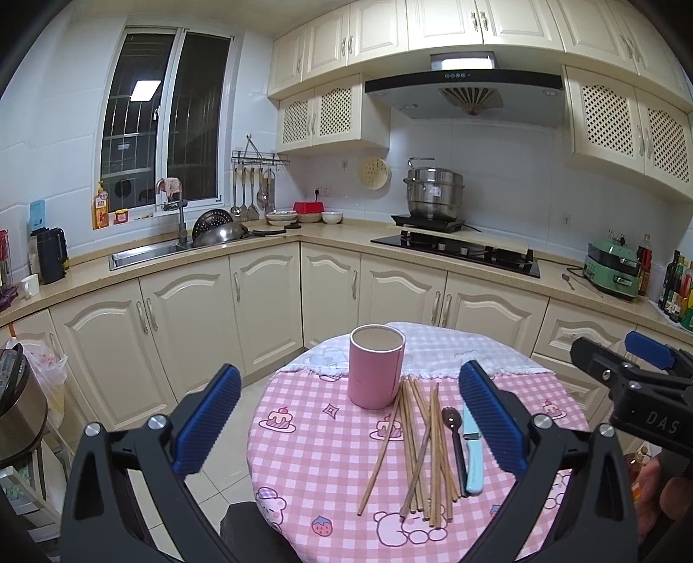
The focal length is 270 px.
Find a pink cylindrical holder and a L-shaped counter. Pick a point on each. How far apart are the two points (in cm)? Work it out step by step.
Pink cylindrical holder: pixel (376, 371), depth ≈ 35.3 cm
L-shaped counter: pixel (329, 238), depth ≈ 128.1 cm
Difference in the image plane ≈ 38.4 cm
Depth difference = 128.1 − 35.3 = 92.8 cm
Total distance = √(difference in the image plane² + depth difference²) = √(38.4² + 92.8²) = 100.4 cm
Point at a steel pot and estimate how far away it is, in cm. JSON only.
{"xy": [433, 193], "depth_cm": 110.6}
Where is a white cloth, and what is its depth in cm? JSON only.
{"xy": [451, 347], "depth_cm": 54.2}
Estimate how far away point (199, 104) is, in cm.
121.0
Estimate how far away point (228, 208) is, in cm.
159.8
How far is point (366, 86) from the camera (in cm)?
97.9
